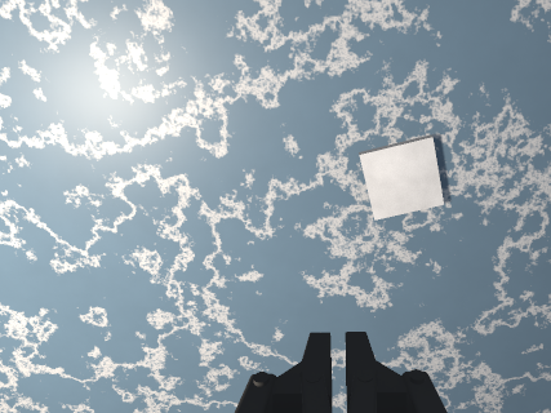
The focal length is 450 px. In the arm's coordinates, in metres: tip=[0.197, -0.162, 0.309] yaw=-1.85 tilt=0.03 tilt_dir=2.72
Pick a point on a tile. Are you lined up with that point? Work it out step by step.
Tile: pixel (401, 177)
Going straight down, the gripper lands at: (335, 149)
Offset right in the picture ≈ 0.060 m
Offset up in the picture ≈ -0.025 m
Picture right, in the arm's axes = (cos(yaw), sin(yaw)) = (cos(-1.85), sin(-1.85)) = (-0.276, -0.961)
Picture up, in the arm's axes = (-sin(yaw), cos(yaw)) = (0.961, -0.276)
Move = offset right × picture right + offset up × picture up = 0.060 × (-0.276, -0.961) + (-0.025) × (0.961, -0.276) = (-0.041, -0.051) m
Goal = tip + move = (0.197, -0.162) + (-0.041, -0.051) = (0.156, -0.213) m
Length of the move = √((-0.041)² + (-0.051)²) = 0.065 m
Lined up (within 0.02 m)? 0.065 ≥ 0.02, so no
